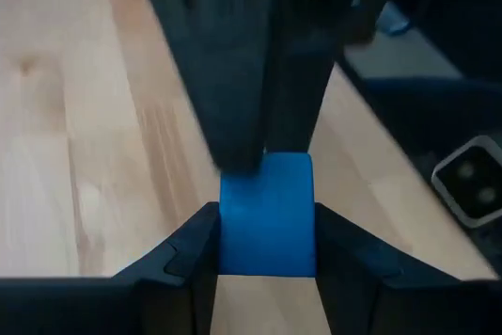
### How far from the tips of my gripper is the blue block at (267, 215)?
about 0.7 in

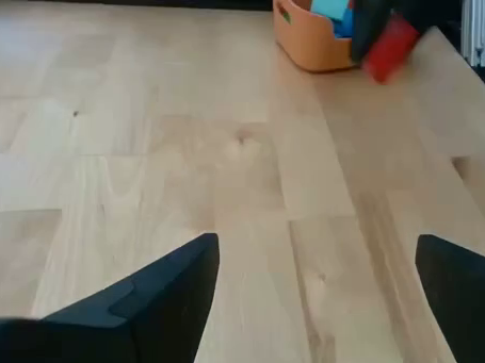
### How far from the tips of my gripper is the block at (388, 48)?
about 6.3 in

